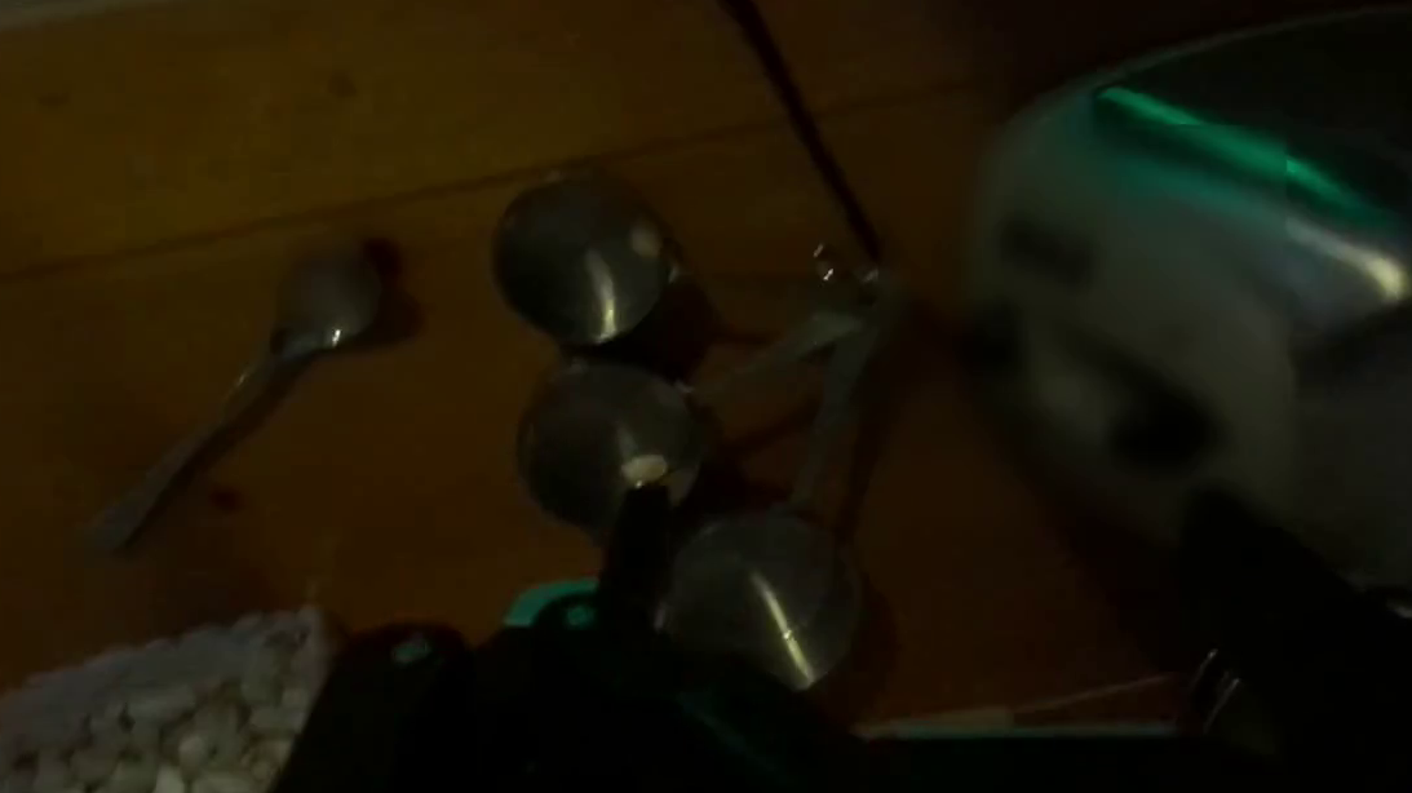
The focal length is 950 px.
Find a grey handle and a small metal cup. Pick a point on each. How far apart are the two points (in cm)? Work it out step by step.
Grey handle: at (116, 526), depth ≈ 38.2 cm
Small metal cup: at (610, 435), depth ≈ 38.5 cm
Difference across the image ≈ 20.1 cm
Depth difference = 38.5 - 38.2 = 0.3 cm
Straight-line distance = sqrt(difference across the image^2 + depth difference^2) = sqrt(20.1^2 + 0.3^2) = 20.1 cm
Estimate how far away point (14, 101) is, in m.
0.324
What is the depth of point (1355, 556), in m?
0.284
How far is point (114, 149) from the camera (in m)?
0.333
